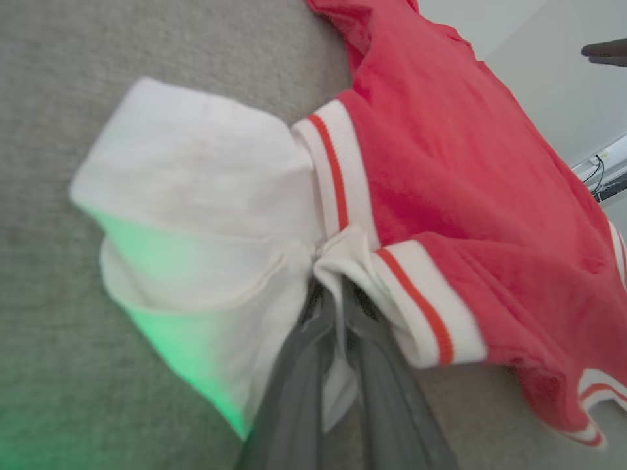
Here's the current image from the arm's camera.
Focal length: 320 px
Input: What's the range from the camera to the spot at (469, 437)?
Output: Depth: 10.3 cm.
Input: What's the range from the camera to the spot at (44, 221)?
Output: Depth: 6.1 cm.
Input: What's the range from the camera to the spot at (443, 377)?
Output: Depth: 10.3 cm.
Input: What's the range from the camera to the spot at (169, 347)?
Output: Depth: 6.4 cm.
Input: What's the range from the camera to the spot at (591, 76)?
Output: Depth: 75.6 cm.
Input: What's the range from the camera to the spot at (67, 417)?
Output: Depth: 5.5 cm.
